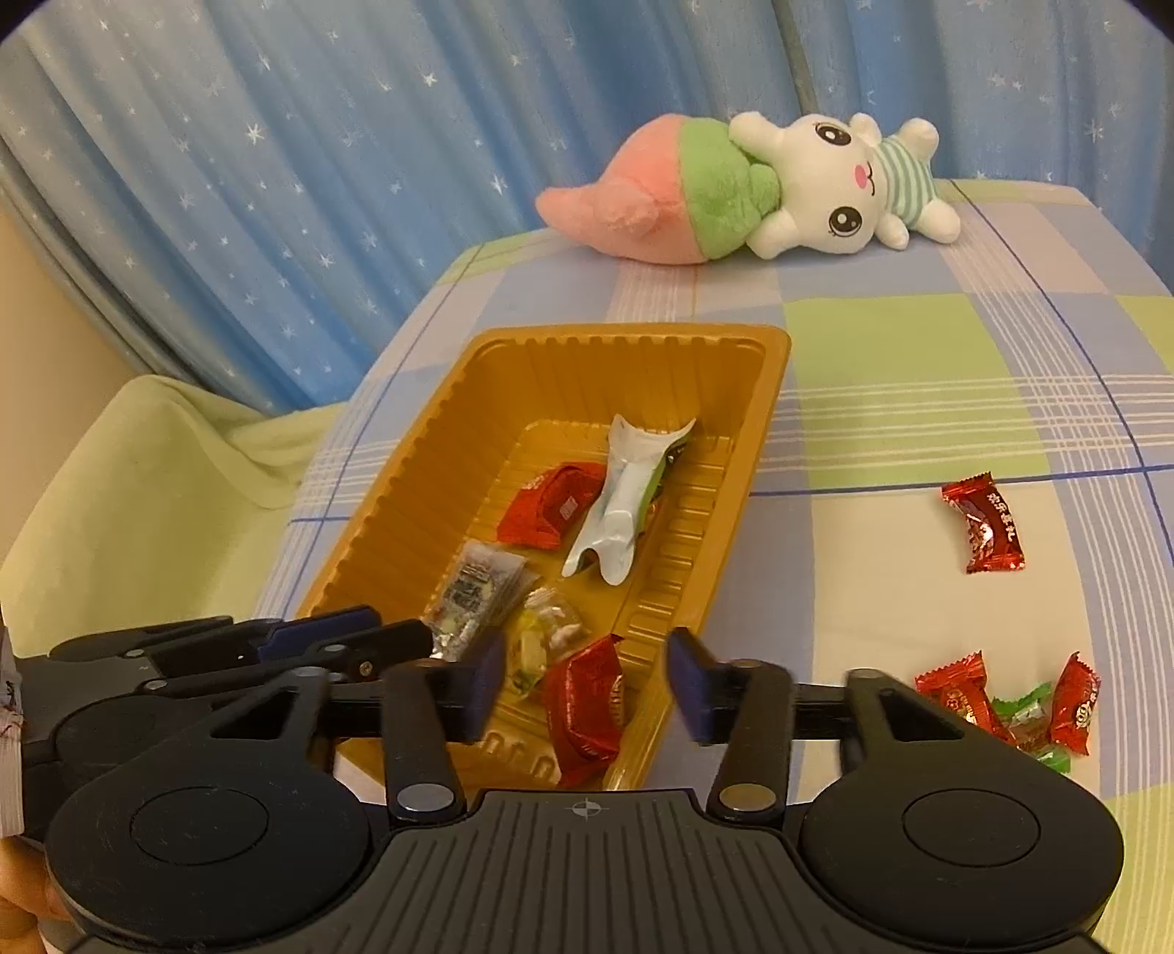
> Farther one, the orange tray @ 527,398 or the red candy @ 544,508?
The orange tray
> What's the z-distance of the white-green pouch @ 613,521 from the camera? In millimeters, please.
280 mm
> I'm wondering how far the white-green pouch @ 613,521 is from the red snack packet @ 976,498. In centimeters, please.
19.0 cm
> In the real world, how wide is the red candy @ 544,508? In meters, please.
0.032 m
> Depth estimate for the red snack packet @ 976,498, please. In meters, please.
0.224 m
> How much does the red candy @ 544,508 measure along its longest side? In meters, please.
0.059 m
